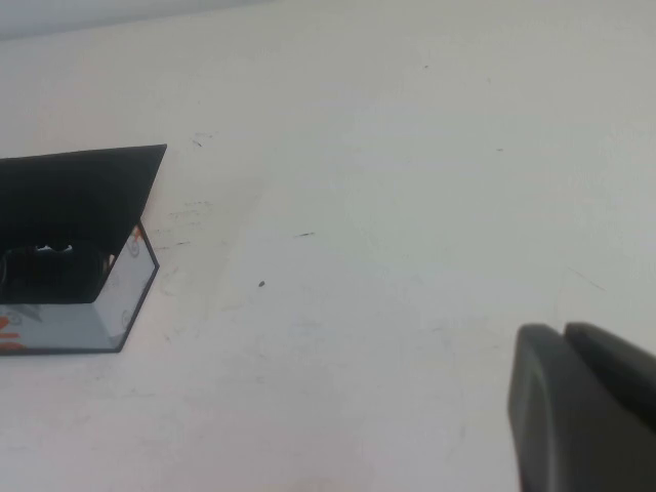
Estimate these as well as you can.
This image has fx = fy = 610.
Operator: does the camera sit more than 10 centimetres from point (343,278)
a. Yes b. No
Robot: a. Yes
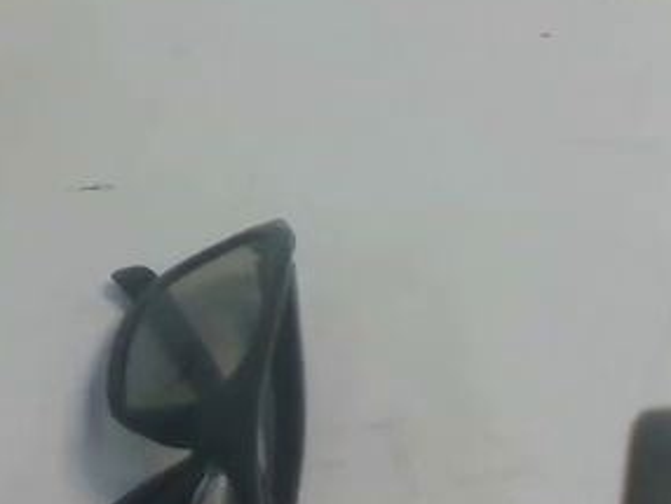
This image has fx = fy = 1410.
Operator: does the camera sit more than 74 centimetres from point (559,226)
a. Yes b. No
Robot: b. No
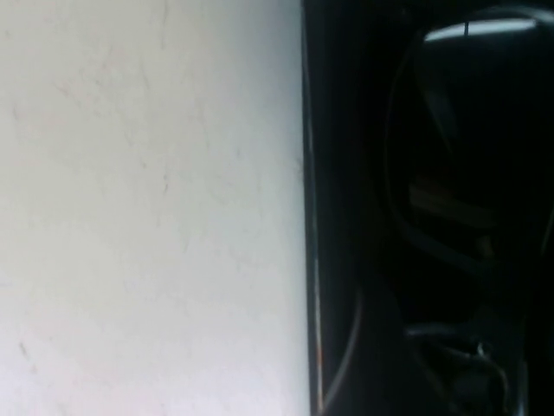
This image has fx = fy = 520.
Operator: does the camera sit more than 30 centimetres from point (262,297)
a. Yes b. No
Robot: b. No
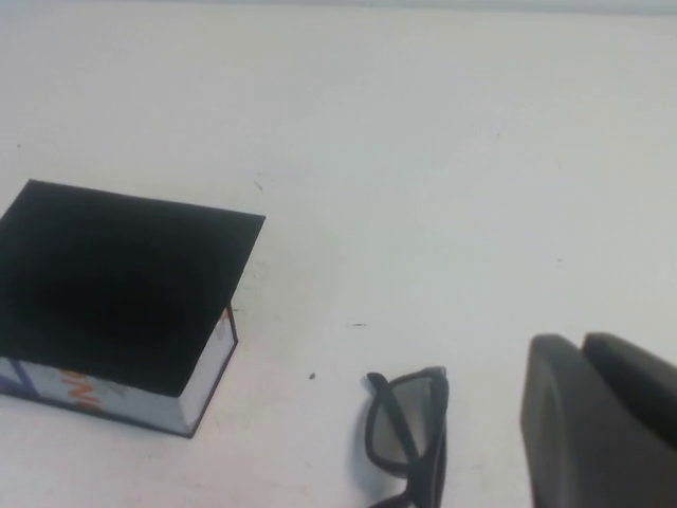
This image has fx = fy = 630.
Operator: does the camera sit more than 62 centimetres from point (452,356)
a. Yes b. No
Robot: b. No
